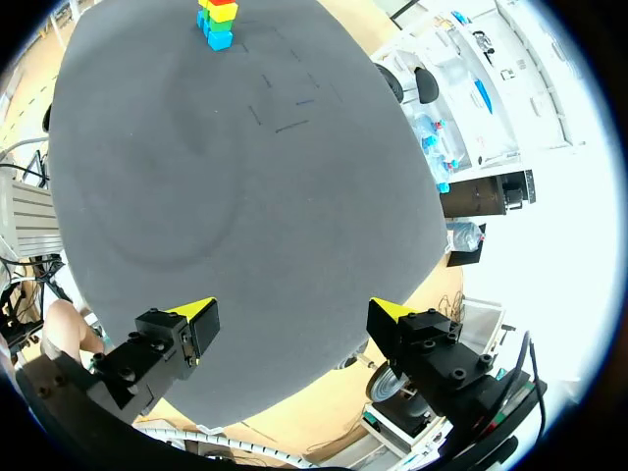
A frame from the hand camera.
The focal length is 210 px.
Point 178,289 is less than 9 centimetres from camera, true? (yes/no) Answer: No
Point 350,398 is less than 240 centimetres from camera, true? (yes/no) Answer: Yes
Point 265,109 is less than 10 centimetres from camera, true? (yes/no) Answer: No
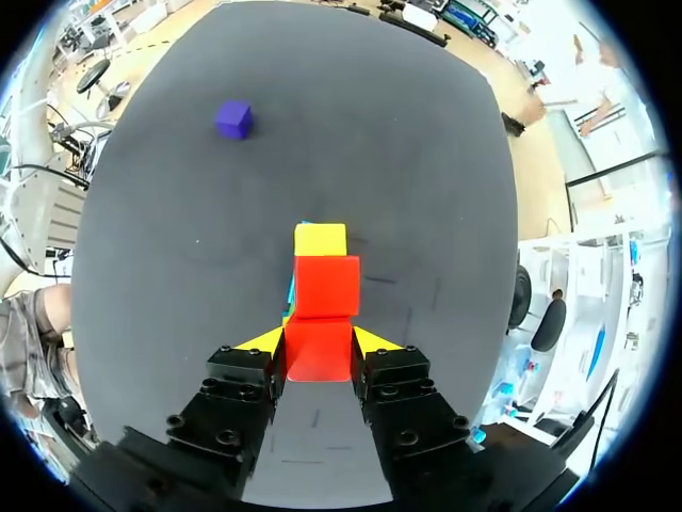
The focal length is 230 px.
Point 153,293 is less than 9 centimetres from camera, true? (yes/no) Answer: No
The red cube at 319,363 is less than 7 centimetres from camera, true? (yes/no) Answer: No
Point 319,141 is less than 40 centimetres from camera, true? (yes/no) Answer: Yes
